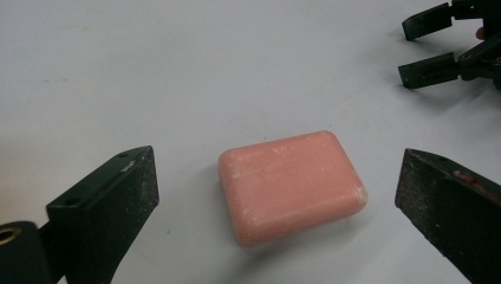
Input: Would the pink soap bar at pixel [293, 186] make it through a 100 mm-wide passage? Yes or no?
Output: Yes
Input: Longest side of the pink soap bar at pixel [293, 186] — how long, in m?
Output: 0.076 m
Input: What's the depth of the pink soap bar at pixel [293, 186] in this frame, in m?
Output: 0.139 m
